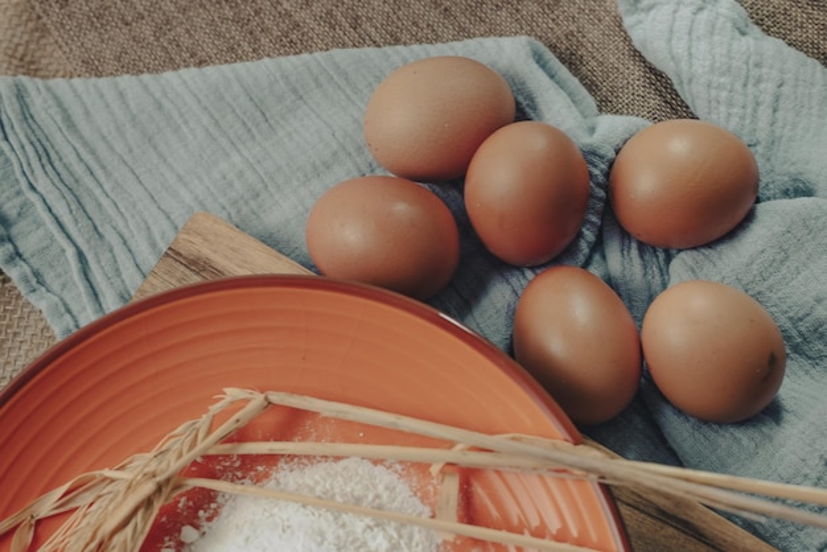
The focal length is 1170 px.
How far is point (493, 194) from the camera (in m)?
0.423
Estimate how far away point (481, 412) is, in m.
0.373
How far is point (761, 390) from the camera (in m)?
0.411
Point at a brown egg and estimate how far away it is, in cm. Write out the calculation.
Pixel: (579, 344)
Edges: (543, 271), (613, 416)
Size in the image = √((613 − 543)² + (416 − 271)²) = 161 px
True size ≈ 5.7 cm
Distance = focal length × true size / size in the image = 1170 × 5.7 / 161 = 41.4 cm
